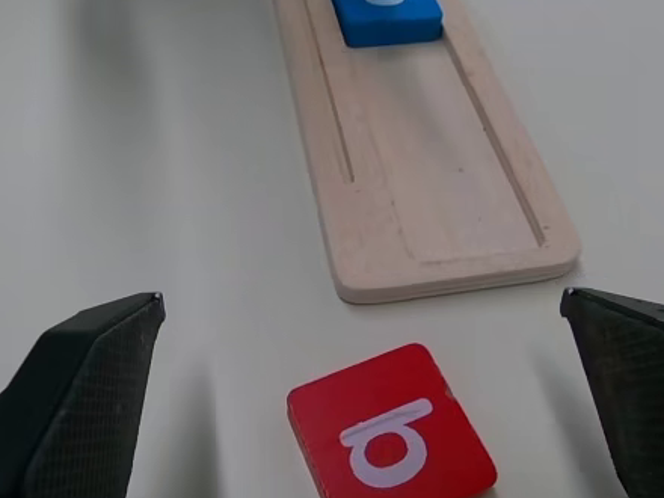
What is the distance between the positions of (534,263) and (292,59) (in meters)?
0.092

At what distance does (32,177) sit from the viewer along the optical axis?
15.5cm

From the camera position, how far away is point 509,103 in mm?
167

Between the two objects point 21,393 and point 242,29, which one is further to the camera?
point 242,29

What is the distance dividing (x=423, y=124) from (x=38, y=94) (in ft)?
0.373

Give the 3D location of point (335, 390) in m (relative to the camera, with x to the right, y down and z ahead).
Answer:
(0.001, 0.027, 0.113)

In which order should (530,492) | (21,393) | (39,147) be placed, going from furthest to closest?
(39,147) → (530,492) → (21,393)

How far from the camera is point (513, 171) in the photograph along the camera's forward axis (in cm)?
15.3

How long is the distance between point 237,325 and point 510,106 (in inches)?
3.79

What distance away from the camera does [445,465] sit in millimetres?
105

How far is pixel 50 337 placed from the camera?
7.4 cm

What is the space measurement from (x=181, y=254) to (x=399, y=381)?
6.1 centimetres

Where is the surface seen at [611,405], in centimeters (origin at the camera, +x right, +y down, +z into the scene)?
(4.2, 2.3, 9.0)

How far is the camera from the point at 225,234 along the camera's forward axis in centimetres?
14.5

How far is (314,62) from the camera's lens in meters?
0.177

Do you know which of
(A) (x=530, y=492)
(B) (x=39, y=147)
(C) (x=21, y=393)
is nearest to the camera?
(C) (x=21, y=393)

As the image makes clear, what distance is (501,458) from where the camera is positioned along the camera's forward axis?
0.115 metres

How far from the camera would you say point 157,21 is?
0.640 feet

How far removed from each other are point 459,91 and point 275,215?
0.067 m

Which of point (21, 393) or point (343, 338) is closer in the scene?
point (21, 393)

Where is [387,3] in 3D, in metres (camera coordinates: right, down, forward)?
(0.017, -0.076, 0.185)

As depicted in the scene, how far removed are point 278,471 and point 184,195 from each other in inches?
2.91

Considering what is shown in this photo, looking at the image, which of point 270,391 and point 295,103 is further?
point 295,103
